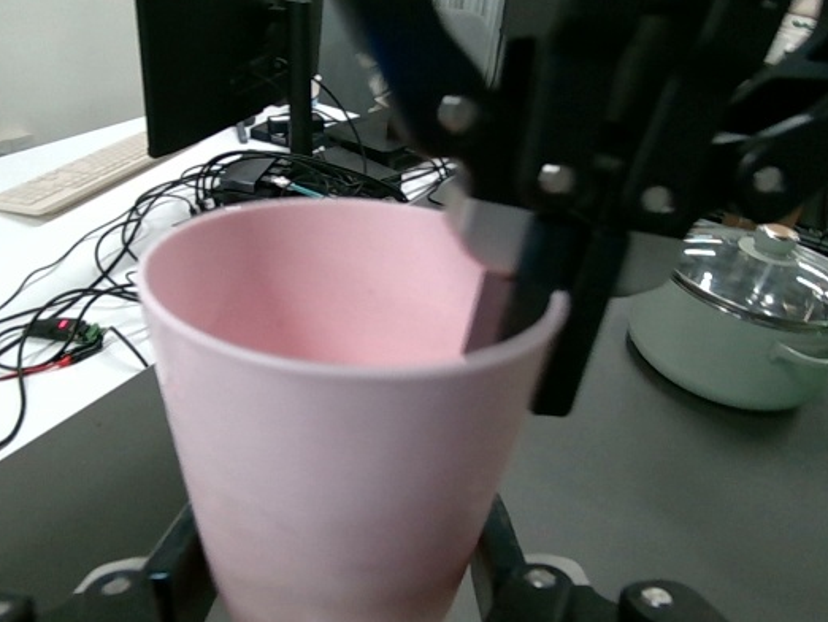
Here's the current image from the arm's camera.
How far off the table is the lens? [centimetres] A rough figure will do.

49 cm

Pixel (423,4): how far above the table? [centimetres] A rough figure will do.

47 cm

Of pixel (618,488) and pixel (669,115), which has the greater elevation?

pixel (669,115)

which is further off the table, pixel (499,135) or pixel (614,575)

pixel (499,135)

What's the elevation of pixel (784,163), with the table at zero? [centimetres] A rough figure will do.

45 cm

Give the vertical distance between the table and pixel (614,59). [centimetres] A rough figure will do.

47 cm

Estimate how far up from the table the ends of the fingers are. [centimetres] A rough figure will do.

34 cm

